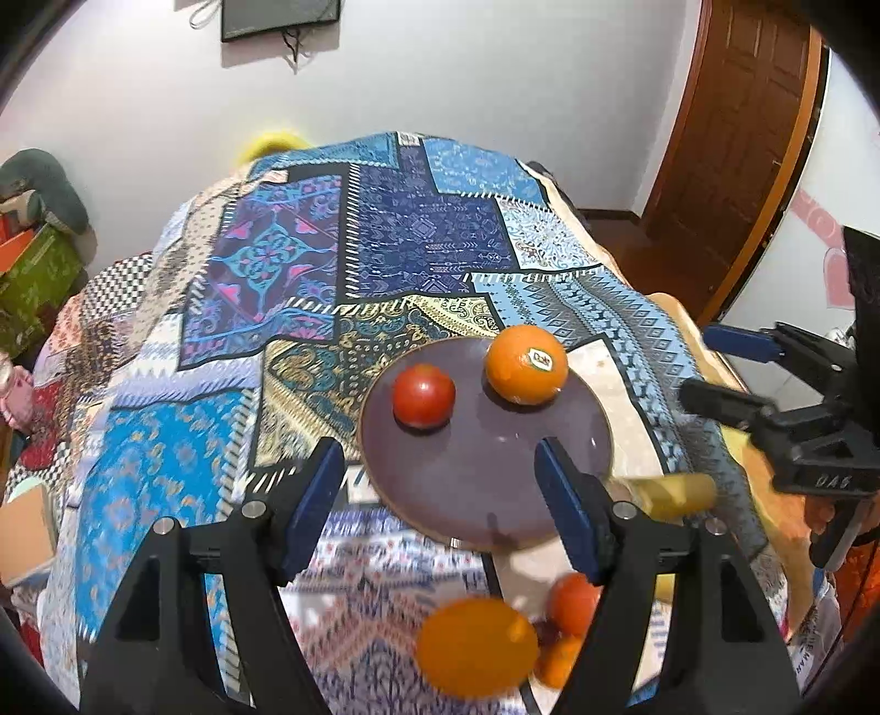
<question>How wide should I open the fingers to get around the red tomato at pixel column 423, row 395? [cm] Roughly is fine.</question>
<answer>4</answer>
<question>Which one is closer up, the red tomato at pixel column 423, row 395 or the patchwork cloth at pixel column 319, row 264?</question>
<answer>red tomato</answer>
